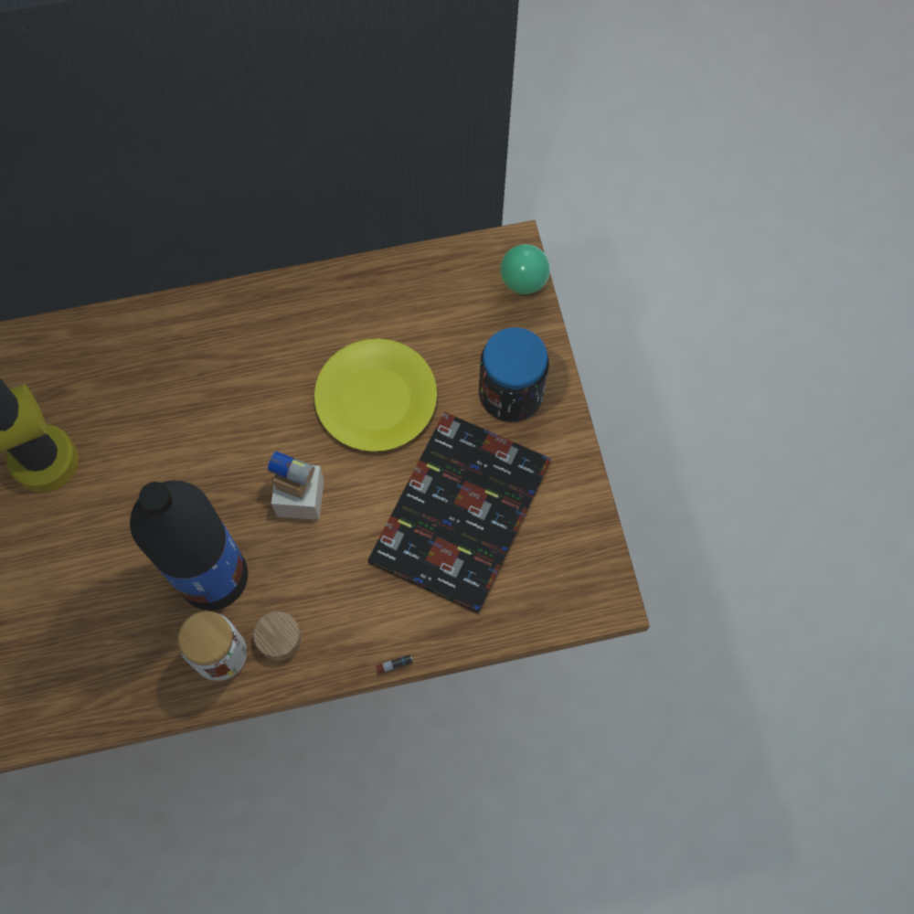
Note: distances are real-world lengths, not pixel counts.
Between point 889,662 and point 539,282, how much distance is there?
46.48 inches

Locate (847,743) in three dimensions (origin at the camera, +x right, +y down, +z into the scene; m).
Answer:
(0.731, 0.536, 2.213)

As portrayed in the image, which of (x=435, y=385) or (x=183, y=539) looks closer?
(x=183, y=539)

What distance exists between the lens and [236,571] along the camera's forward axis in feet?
4.60

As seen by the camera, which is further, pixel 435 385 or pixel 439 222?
pixel 439 222

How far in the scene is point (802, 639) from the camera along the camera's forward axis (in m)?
2.28

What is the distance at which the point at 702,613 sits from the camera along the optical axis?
2299 mm

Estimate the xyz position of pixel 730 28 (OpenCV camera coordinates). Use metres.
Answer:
(0.646, -1.011, 2.793)

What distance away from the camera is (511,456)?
1520 millimetres

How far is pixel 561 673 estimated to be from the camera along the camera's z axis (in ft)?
7.41

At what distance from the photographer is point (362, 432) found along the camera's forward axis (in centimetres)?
153.2

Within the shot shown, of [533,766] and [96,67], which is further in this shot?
[533,766]

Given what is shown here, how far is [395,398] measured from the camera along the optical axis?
155.4cm

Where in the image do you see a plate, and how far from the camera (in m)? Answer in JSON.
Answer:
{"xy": [376, 395], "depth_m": 1.555}

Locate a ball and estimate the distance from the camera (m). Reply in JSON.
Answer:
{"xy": [525, 269], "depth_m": 1.556}

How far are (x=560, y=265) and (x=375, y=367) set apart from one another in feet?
3.59

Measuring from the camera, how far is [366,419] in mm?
1543

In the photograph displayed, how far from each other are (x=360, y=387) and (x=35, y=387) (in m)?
0.43

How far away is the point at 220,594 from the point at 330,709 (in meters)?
0.88
